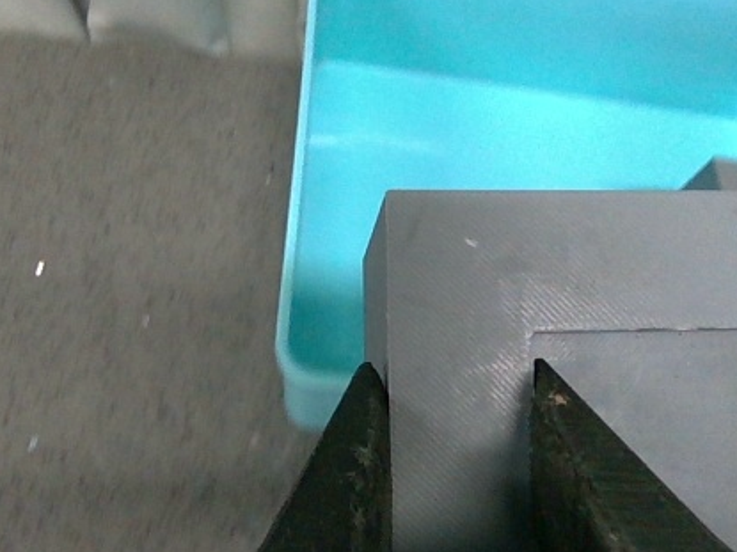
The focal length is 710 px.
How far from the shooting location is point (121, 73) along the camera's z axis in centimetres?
40.3

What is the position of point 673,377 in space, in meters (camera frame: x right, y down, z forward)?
(0.047, 0.016, 0.108)

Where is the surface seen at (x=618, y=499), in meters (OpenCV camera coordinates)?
(0.025, 0.022, 0.071)

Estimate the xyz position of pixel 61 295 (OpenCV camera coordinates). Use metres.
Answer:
(-0.146, 0.009, 0.338)

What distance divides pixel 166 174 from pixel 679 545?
35.2 cm

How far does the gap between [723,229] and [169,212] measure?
0.310 meters

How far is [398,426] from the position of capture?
94 millimetres

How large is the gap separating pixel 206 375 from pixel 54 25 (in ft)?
0.738

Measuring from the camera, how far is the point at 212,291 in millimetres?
353

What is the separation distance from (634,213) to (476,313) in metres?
0.028

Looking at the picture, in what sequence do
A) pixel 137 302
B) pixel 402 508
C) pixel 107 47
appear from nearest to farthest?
1. pixel 402 508
2. pixel 137 302
3. pixel 107 47

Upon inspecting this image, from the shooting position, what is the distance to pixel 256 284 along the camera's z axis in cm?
35.9

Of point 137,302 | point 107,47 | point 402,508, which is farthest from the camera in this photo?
point 107,47

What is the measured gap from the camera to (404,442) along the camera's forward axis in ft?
0.306

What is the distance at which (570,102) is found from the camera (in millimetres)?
455

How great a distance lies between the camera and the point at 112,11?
376mm

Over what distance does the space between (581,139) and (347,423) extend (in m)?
0.397

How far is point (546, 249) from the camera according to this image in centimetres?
10.0

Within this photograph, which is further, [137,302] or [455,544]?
[137,302]

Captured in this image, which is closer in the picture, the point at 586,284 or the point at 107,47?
the point at 586,284

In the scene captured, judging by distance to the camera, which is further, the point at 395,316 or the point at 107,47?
the point at 107,47

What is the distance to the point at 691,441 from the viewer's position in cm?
10.8

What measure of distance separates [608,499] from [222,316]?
11.52 inches
